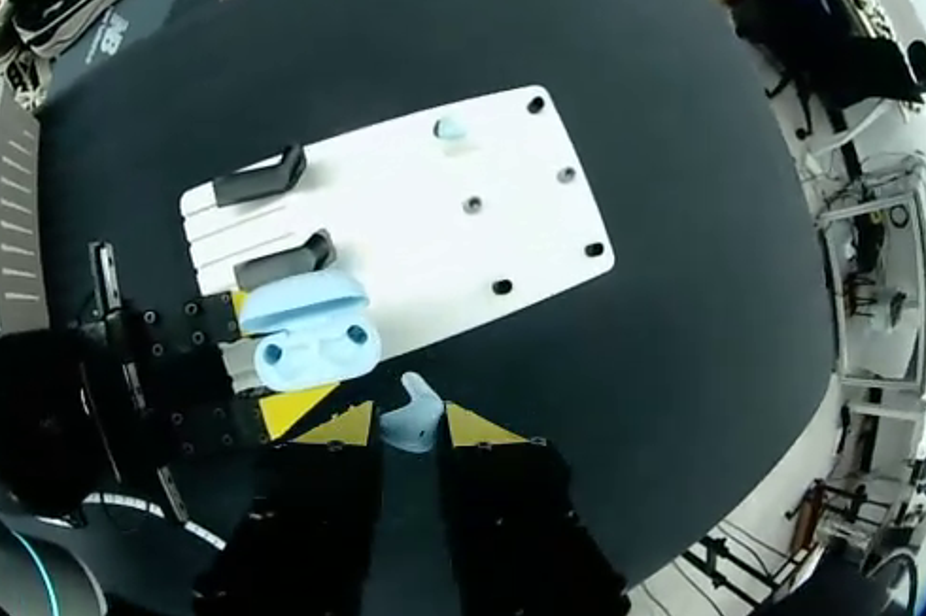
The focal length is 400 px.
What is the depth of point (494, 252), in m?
0.28
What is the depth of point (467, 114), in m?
0.28
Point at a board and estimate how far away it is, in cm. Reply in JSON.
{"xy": [422, 216], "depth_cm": 27.4}
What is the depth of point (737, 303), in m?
0.30
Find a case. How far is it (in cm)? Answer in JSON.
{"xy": [310, 329], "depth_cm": 14.5}
